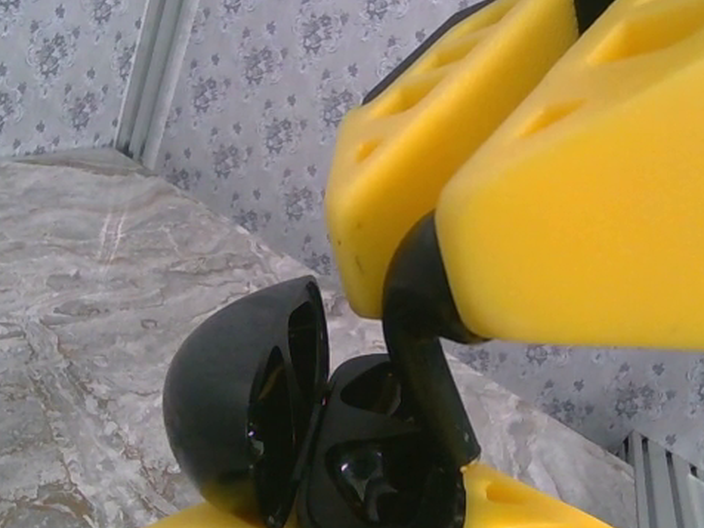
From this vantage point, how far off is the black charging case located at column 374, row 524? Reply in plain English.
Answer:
Approximately 0.064 metres.
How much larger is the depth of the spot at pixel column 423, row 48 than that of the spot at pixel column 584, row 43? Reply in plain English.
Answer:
0.040 metres, approximately.
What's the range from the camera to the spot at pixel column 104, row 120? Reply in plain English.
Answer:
About 0.753 metres.
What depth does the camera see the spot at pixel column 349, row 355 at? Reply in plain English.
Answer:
I'd estimate 0.551 metres.
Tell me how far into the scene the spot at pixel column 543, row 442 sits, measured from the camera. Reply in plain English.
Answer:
It's about 0.554 metres away.
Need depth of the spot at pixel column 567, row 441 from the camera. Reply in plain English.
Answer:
Roughly 0.573 metres from the viewpoint.
